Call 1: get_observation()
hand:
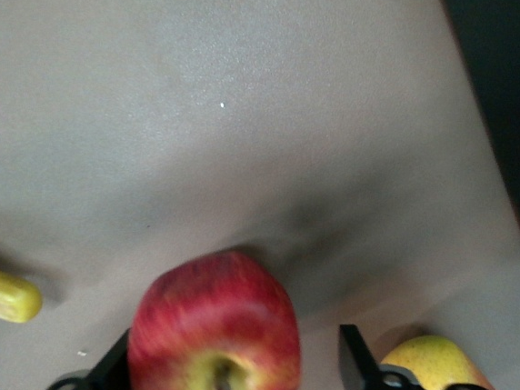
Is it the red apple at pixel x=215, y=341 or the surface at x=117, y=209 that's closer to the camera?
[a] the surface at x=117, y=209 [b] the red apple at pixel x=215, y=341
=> [b] the red apple at pixel x=215, y=341
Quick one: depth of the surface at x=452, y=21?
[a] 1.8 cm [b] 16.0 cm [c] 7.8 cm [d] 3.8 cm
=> [b] 16.0 cm
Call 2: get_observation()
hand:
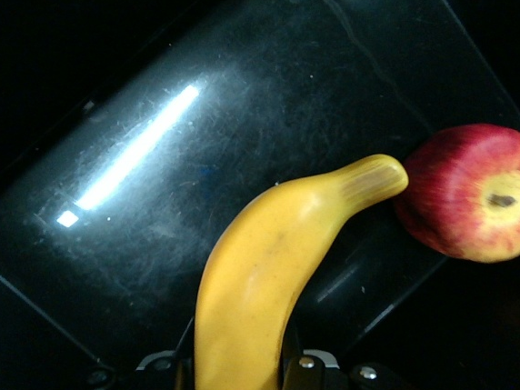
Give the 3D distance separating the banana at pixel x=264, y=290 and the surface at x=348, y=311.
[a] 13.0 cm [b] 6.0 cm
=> [a] 13.0 cm
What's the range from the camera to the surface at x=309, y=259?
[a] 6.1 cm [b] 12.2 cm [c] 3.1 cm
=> [b] 12.2 cm
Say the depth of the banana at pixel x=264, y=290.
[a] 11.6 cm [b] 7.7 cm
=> [a] 11.6 cm
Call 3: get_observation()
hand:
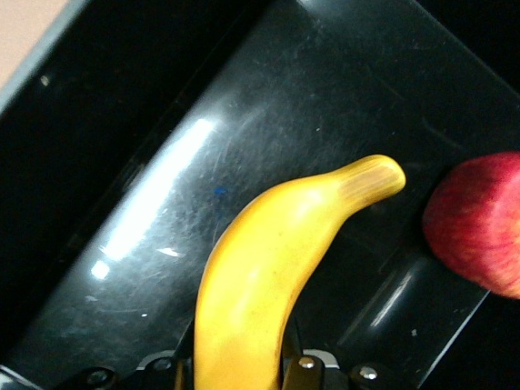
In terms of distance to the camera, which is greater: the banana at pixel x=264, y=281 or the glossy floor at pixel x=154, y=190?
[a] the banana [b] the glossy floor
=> [b] the glossy floor
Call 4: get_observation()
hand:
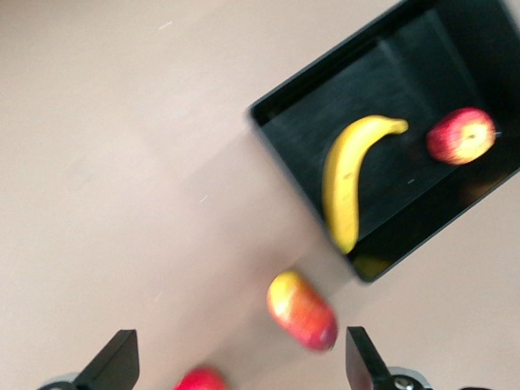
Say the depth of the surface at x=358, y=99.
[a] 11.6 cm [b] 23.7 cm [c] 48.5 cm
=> [c] 48.5 cm
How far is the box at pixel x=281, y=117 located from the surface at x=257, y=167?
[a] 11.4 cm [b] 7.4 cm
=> [b] 7.4 cm
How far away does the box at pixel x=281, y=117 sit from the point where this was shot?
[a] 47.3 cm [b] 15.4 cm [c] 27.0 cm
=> [a] 47.3 cm
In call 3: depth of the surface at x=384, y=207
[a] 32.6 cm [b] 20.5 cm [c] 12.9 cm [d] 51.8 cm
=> [b] 20.5 cm
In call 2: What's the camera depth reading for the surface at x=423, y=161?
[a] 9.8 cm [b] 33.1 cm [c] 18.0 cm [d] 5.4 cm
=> [c] 18.0 cm
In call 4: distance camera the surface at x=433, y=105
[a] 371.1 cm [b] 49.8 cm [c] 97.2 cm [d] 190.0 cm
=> [b] 49.8 cm
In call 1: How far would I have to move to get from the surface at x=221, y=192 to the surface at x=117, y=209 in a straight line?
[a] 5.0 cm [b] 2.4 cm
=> [a] 5.0 cm
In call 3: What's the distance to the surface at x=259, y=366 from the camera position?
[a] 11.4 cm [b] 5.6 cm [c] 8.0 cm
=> [a] 11.4 cm
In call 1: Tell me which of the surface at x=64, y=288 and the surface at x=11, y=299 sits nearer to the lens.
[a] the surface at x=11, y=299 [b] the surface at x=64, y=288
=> [a] the surface at x=11, y=299
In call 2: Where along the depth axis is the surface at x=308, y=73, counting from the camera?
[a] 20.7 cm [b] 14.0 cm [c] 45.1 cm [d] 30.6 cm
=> [a] 20.7 cm
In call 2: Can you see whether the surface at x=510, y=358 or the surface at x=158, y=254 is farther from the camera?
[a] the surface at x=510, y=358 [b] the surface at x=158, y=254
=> [b] the surface at x=158, y=254
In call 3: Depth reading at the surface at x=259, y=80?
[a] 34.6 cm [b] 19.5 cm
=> [b] 19.5 cm
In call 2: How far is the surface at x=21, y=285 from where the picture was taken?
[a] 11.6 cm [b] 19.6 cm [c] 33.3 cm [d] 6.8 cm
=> [b] 19.6 cm
